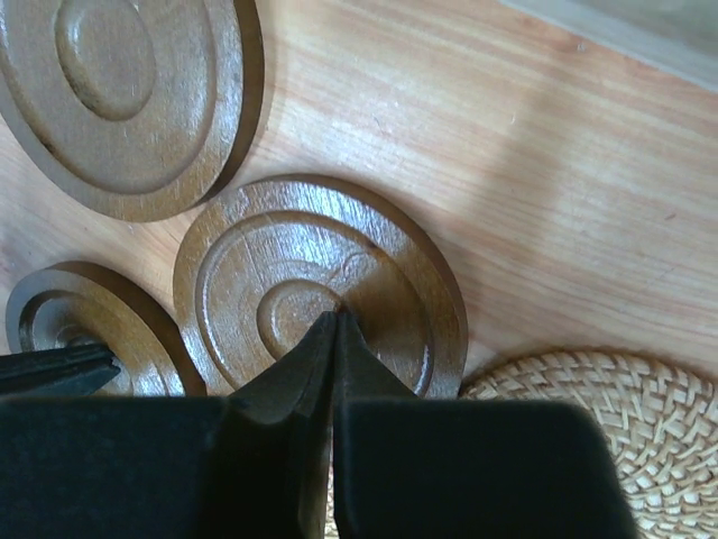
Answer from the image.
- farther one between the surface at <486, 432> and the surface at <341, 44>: surface at <341, 44>
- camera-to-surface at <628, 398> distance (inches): 4.9
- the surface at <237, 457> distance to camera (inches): 1.5
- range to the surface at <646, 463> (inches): 5.1
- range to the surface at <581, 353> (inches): 5.0
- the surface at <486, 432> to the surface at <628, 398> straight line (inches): 4.6
